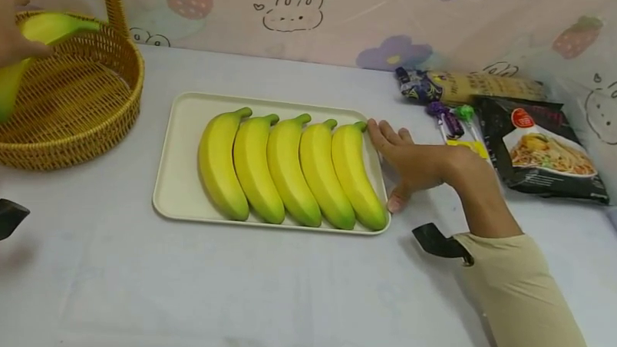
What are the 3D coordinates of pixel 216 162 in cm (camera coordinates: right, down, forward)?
(-11.2, -1.5, 43.0)

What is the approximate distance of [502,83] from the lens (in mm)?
662

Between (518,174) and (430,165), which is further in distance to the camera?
(518,174)

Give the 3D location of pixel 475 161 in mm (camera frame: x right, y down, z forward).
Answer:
(173, -16, 420)

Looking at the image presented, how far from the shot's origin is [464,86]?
63.5 cm

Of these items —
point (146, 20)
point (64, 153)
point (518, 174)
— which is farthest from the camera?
point (518, 174)

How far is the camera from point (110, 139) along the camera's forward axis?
413 millimetres

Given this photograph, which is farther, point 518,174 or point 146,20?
point 518,174

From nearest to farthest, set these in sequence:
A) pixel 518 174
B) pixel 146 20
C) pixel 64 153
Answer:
pixel 64 153 → pixel 146 20 → pixel 518 174

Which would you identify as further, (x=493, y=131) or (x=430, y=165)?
(x=493, y=131)

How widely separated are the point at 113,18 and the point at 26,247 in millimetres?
332

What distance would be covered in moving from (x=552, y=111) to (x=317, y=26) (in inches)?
16.03

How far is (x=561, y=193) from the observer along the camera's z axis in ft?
1.919

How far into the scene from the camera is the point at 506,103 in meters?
0.613

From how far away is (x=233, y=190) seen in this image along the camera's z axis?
1.397 ft

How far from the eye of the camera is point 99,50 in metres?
0.482

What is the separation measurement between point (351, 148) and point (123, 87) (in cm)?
34.2

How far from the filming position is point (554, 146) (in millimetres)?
586

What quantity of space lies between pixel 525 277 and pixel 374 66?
0.403m

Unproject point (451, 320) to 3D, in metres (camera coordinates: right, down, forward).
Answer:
(0.156, 0.182, 0.468)

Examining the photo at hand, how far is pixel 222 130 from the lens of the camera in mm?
455

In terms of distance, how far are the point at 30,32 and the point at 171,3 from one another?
0.203 meters

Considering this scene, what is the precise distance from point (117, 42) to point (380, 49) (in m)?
0.417
